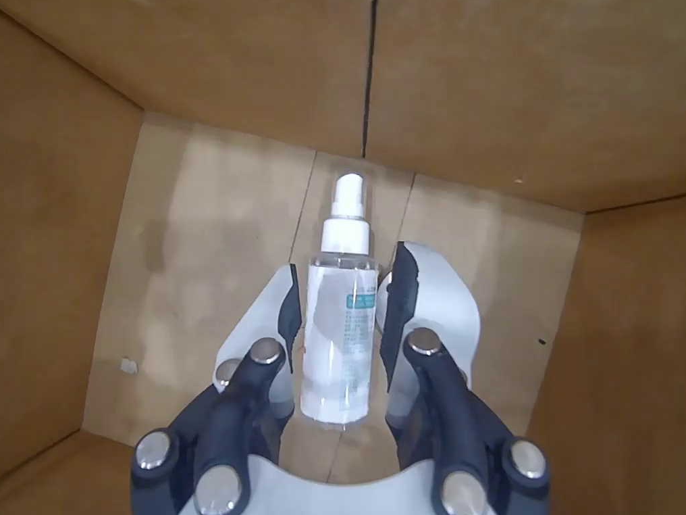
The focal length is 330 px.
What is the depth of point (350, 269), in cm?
15.6
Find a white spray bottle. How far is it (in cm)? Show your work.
Location: (344, 275)
Opposite edges: (332, 423), (349, 173)
Size in pixels = √((349 − 332)² + (423 − 173)²) = 251 px
Actual size ≈ 12.6 cm
Distance from the camera = focal length × actual size / size in pixels = 330 × 12.6 / 251 = 16.6 cm
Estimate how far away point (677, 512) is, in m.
0.098
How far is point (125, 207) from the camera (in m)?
0.206
